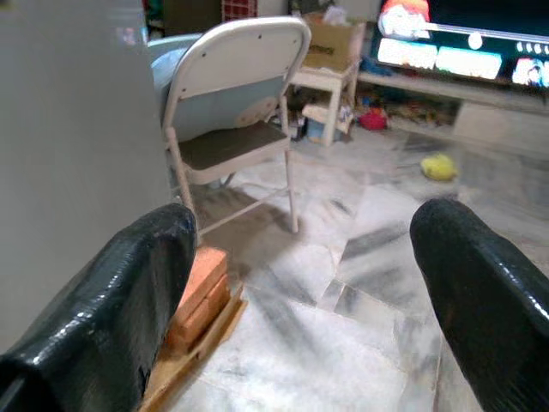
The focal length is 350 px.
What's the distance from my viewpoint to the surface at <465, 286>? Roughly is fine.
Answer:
about 75 millimetres
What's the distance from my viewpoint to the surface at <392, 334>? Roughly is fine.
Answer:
about 983 millimetres
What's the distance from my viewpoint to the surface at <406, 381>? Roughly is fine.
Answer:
about 878 millimetres
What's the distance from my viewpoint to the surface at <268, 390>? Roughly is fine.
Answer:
about 841 millimetres
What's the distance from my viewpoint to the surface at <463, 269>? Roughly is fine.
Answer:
about 76 millimetres
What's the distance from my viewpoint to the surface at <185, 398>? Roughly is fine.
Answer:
about 816 millimetres
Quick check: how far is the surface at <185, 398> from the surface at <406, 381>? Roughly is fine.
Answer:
about 547 millimetres
